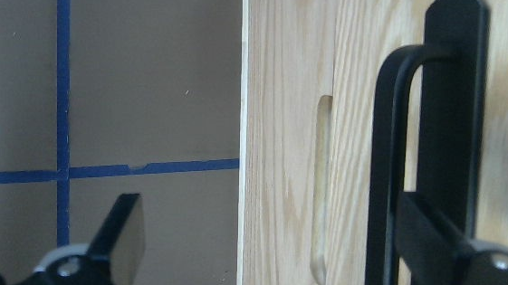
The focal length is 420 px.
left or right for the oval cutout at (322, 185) right
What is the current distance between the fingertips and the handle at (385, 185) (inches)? Looks like 1.7 in.
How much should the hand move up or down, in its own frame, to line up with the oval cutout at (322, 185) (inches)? It's 1.4 in down in the gripper's frame.
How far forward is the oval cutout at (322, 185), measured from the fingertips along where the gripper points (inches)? About 4.2 in.
